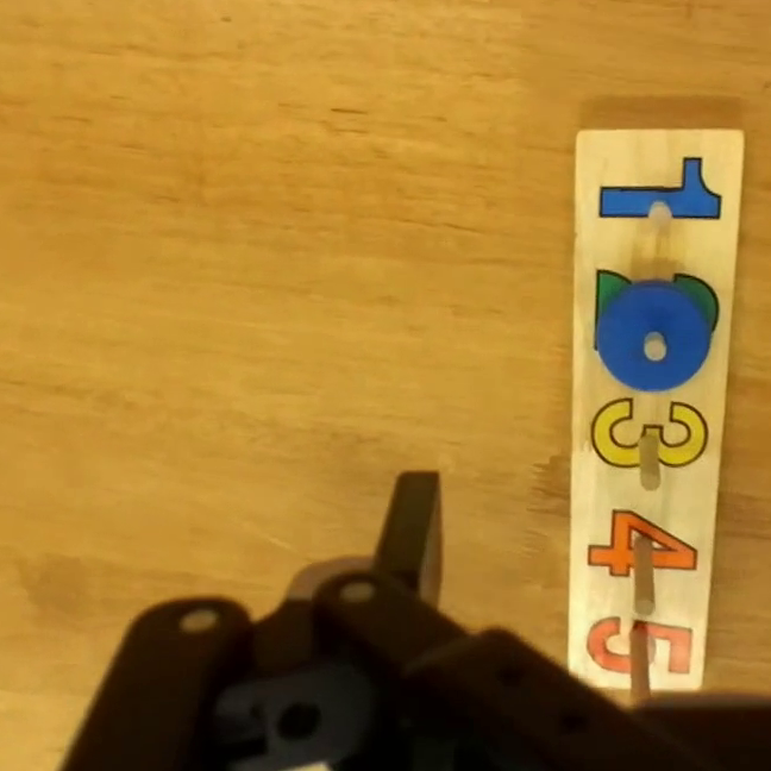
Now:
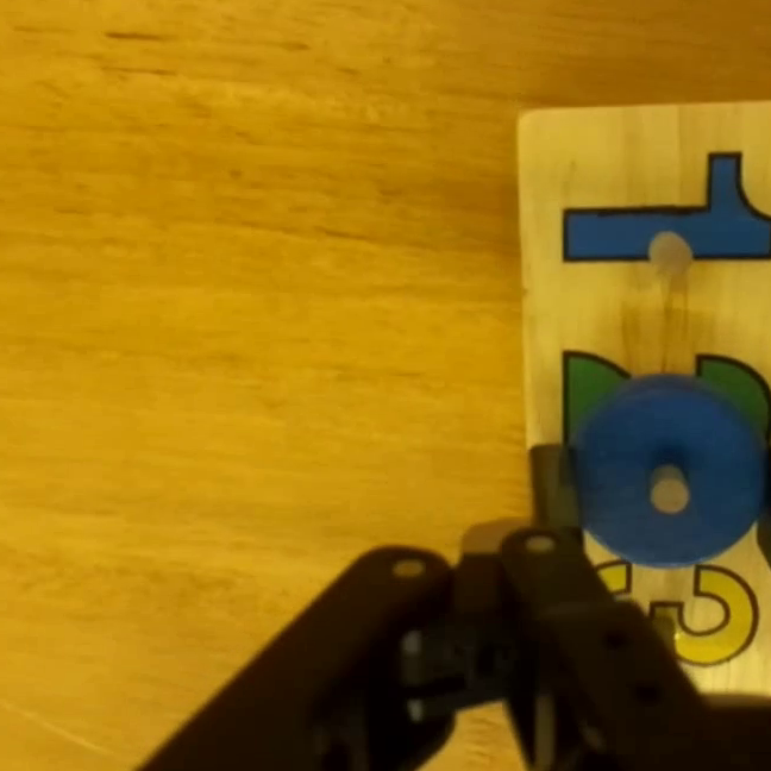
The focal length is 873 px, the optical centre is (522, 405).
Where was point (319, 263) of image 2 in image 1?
[446, 244]
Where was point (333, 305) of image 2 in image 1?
[453, 269]
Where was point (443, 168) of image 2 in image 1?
[522, 190]
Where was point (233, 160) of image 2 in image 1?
[399, 183]
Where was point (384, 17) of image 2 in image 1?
[492, 104]
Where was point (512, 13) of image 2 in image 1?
[565, 105]
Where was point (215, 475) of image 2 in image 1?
[375, 371]
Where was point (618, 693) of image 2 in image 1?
on the gripper
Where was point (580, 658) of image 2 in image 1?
on the gripper
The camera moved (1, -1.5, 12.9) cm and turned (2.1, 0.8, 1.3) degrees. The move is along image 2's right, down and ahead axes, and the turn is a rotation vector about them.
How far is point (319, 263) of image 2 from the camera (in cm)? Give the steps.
Match in image 1: (446, 244)
Lens distortion: small
With the camera's turn undone = (446, 244) rotated by (-2.1, -0.8, -1.3) degrees = (431, 279)
Parallax in x = 431 - 319 = 112 px
Pixels from centre = 431 - 522 = -91 px
Depth = (focal length * move right - pixels from centre * move ahead) / parallax = (873 * 1 - (-91) * 12.9) / 112 = (873 - (-1173.9)) / 112 = 2046.9 / 112 = 18.3 cm
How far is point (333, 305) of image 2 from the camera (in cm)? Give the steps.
Match in image 1: (453, 269)
Lens distortion: small
With the camera's turn undone = (453, 269) rotated by (-2.1, -0.8, -1.3) degrees = (438, 303)
Parallax in x = 438 - 333 = 105 px
Pixels from centre = 438 - 522 = -84 px
Depth = (focal length * move right - pixels from centre * move ahead) / parallax = (873 * 1 - (-84) * 12.9) / 105 = (873 - (-1083.6)) / 105 = 1956.6 / 105 = 18.6 cm
